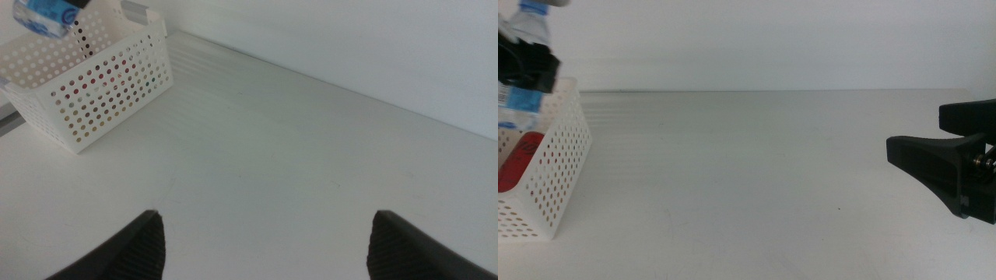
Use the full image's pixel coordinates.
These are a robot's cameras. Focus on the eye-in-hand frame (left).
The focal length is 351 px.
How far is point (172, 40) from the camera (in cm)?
86.4
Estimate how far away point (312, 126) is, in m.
0.603
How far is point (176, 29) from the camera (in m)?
0.901
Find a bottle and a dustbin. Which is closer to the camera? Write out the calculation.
Bottle: at (47, 15), depth ~ 41.4 cm
Dustbin: at (93, 86), depth ~ 55.0 cm
Compare the depths: 41.4 < 55.0
Closer to the camera: bottle
